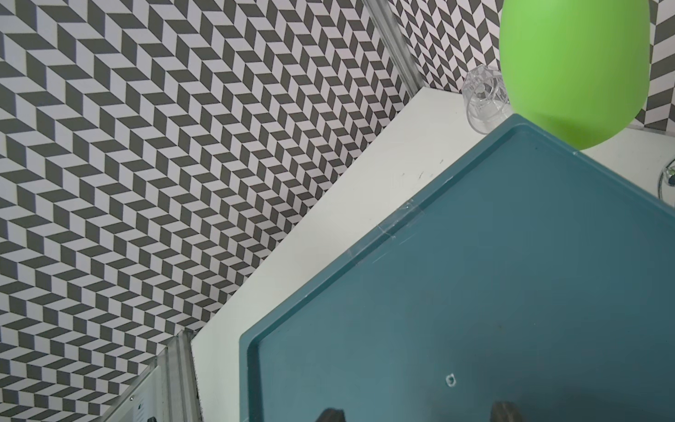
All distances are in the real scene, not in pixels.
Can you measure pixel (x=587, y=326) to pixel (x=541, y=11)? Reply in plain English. It comes to 0.151 m.
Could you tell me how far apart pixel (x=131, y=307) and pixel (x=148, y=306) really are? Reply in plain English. Best guess: 0.029 m.
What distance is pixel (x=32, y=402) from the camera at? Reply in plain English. Approximately 0.695 m.
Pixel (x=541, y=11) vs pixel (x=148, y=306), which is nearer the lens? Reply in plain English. Pixel (x=541, y=11) sits closer.
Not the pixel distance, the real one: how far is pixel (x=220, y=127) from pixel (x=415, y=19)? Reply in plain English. I get 0.441 m.
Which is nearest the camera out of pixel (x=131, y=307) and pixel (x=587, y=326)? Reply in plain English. Pixel (x=587, y=326), by the look of it.
